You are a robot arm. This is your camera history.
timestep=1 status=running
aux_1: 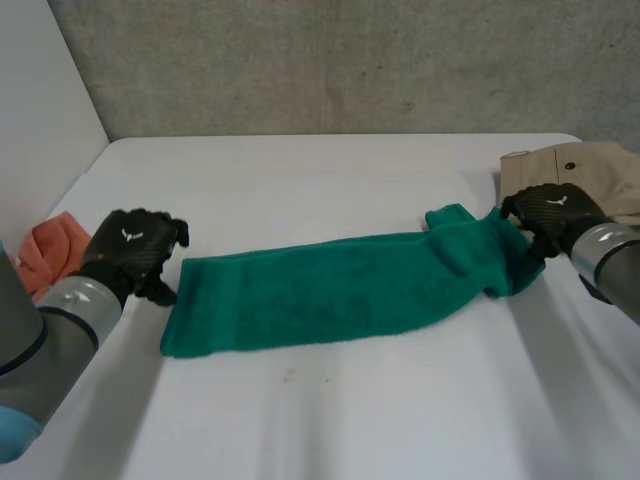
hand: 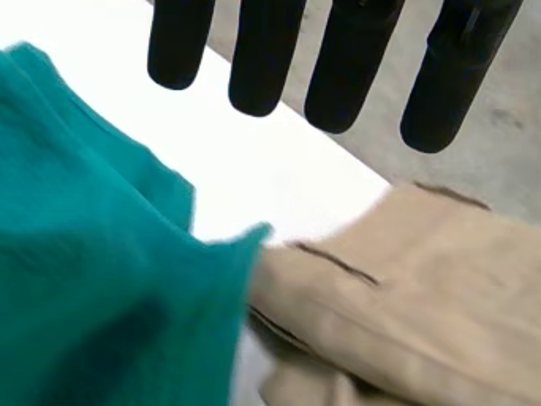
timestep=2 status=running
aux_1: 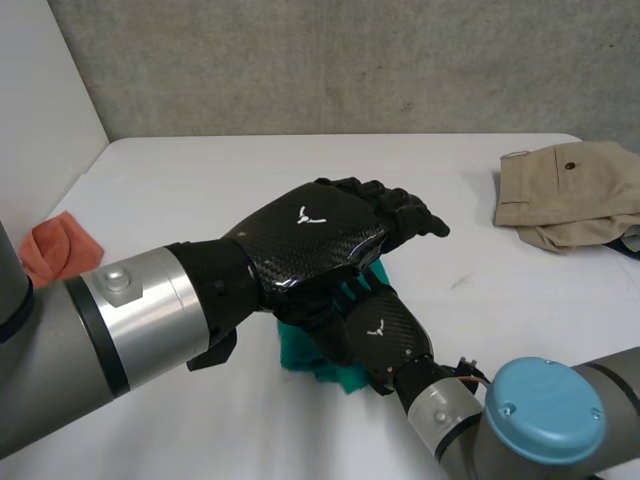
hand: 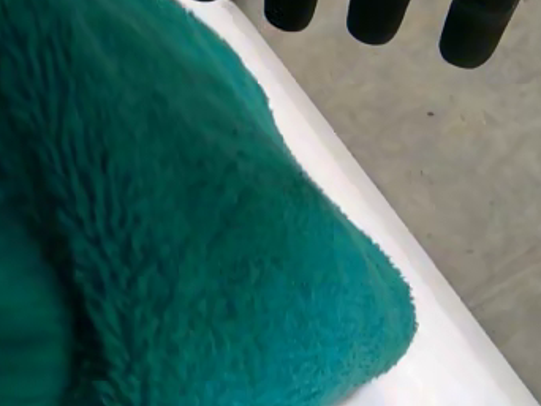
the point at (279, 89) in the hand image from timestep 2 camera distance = 750 millimetres.
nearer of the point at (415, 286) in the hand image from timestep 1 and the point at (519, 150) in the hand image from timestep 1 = The point at (415, 286) in the hand image from timestep 1.
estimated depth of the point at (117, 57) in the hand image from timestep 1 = 492 millimetres.
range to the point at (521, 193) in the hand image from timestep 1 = 605 millimetres.
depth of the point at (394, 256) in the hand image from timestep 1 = 320 millimetres.
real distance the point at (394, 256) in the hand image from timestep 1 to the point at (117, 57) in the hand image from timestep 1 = 288 millimetres.
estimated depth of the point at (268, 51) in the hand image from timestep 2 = 890 millimetres.
